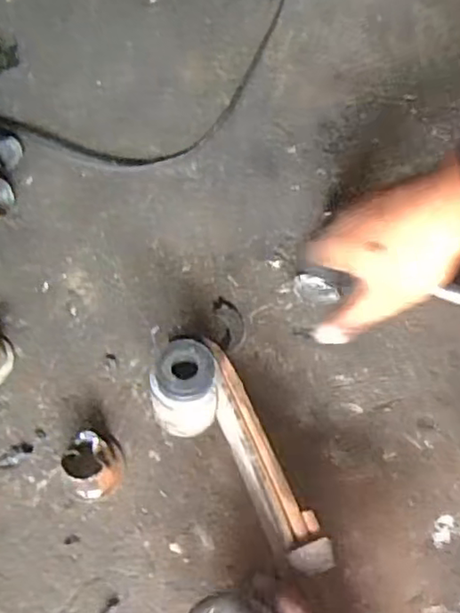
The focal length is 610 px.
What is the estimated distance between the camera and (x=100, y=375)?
0.581 metres

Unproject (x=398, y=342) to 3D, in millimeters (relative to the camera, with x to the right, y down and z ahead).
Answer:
(163, 35, 600)

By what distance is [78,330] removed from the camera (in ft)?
1.999

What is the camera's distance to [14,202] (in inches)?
26.75

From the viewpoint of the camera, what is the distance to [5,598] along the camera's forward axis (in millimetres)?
484

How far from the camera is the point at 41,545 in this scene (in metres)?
0.503

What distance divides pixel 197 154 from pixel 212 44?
192mm

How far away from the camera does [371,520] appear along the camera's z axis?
1.692 ft

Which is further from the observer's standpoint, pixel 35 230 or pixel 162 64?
pixel 162 64

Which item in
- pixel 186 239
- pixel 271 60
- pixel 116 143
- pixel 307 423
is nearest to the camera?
pixel 307 423

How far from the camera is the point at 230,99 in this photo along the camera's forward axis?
77.6cm

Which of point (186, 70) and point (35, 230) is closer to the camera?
point (35, 230)

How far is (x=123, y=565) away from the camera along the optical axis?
1.626 ft

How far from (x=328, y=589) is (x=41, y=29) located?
30.32 inches

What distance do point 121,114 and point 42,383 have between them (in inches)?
14.38

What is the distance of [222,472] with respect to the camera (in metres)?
0.534

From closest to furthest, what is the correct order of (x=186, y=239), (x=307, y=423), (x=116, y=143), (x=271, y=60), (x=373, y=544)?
1. (x=373, y=544)
2. (x=307, y=423)
3. (x=186, y=239)
4. (x=116, y=143)
5. (x=271, y=60)

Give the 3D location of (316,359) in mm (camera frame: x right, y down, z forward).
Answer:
(83, 51, 593)

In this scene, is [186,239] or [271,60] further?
[271,60]

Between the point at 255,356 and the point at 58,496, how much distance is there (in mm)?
218

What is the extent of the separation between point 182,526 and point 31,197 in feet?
1.317

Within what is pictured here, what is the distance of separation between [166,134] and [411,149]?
0.292 metres

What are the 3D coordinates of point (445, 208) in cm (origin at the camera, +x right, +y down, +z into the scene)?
(13.6, -6.2, 39.2)
